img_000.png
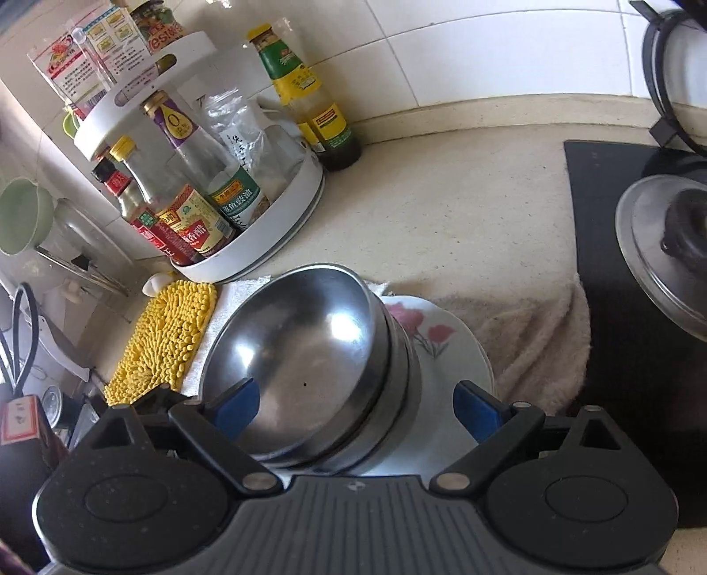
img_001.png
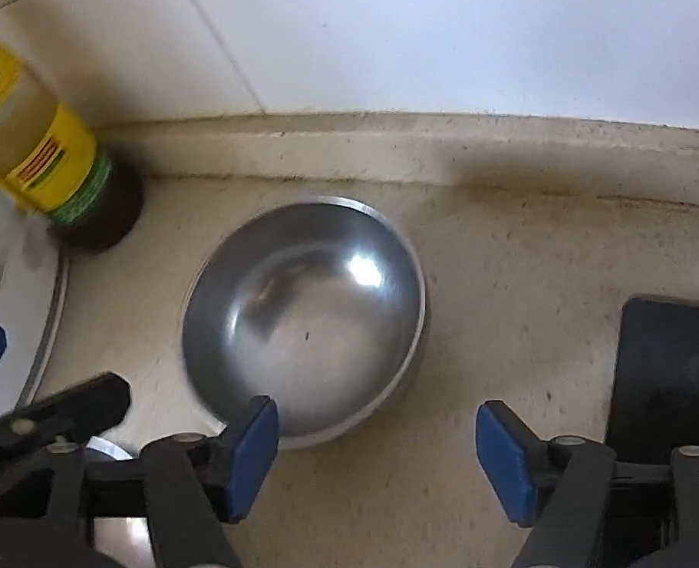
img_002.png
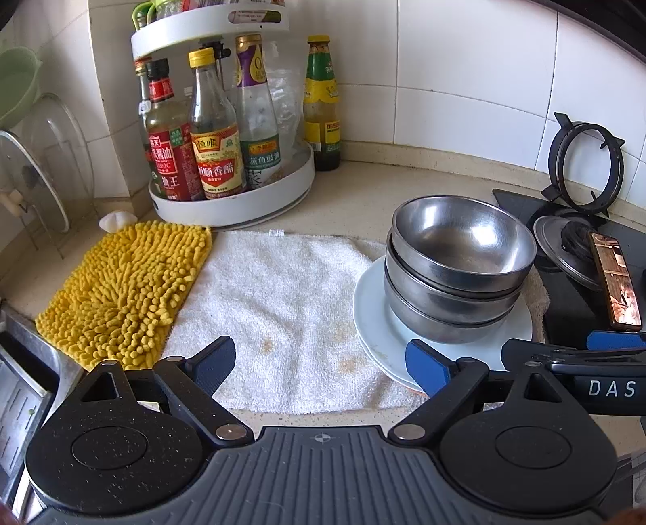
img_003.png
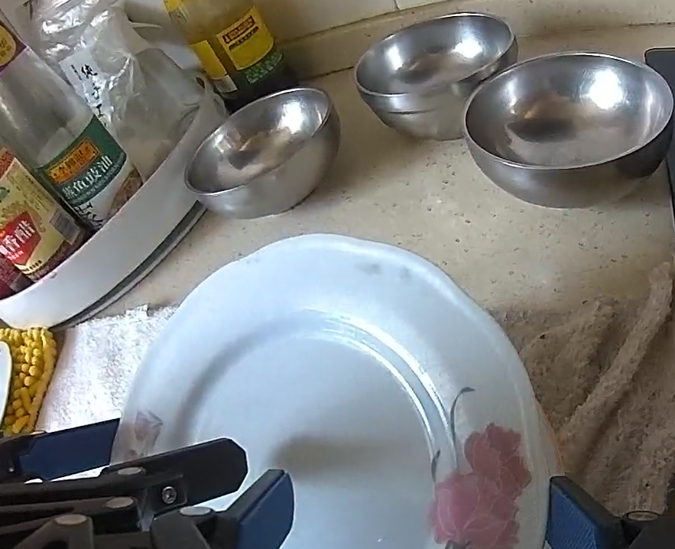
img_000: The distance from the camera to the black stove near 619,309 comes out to 7.3 inches.
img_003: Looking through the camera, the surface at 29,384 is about 15.4 inches away.
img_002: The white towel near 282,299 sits 12.4 inches from the camera.
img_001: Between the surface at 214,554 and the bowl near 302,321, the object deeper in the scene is the bowl near 302,321.
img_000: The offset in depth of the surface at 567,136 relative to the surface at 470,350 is 4.6 inches.
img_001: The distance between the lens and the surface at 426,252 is 11.6 inches.
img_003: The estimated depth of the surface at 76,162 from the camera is 15.1 inches.
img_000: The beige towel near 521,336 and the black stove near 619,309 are 3.2 inches apart.
